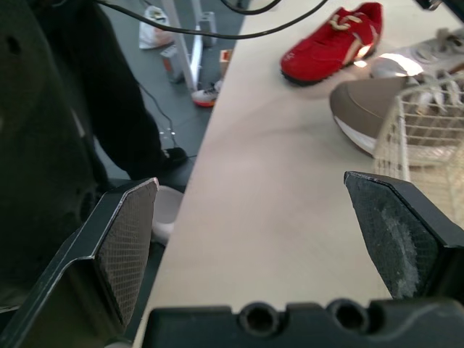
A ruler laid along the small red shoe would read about 15.3 centimetres.
